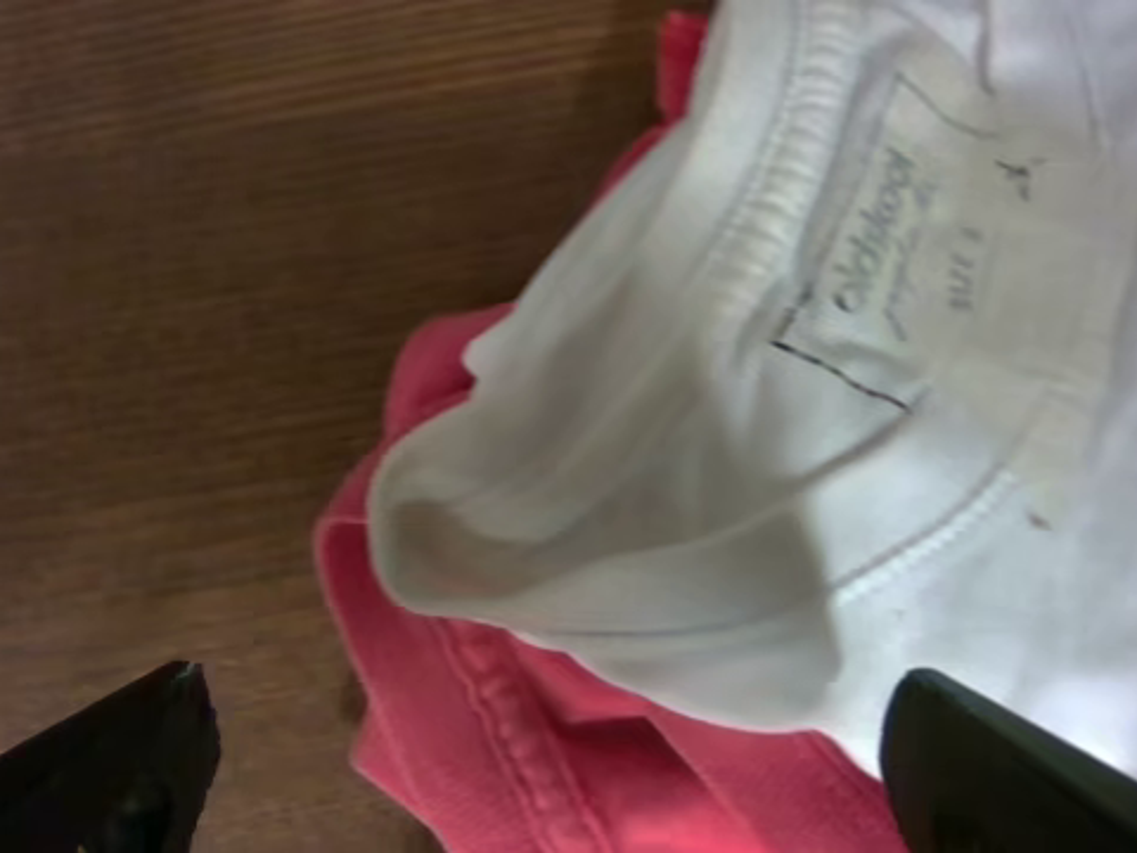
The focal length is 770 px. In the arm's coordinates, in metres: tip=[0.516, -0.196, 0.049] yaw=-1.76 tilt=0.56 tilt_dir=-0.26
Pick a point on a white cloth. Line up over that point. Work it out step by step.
White cloth: at (879, 430)
Going straight down, the gripper lands at: (540, 661)
Offset right in the image: about 0.049 m
Offset up in the image: about 0.036 m
Image right, in the arm's axes = (cos(yaw), sin(yaw)) = (cos(-1.76), sin(-1.76)) = (-0.188, -0.982)
Image up, in the arm's axes = (-sin(yaw), cos(yaw)) = (0.982, -0.188)
Move = offset right * image right + offset up * image up = 0.049 * (-0.188, -0.982) + 0.036 * (0.982, -0.188) = (0.026, -0.055) m
New position = tip + move = (0.516, -0.196) + (0.026, -0.055) = (0.542, -0.251) m
Length of the move = sqrt(0.026^2 + (-0.055)^2) = 0.061 m
Lined up before the move (within 0.02 m)? 0.061 >= 0.02, so no
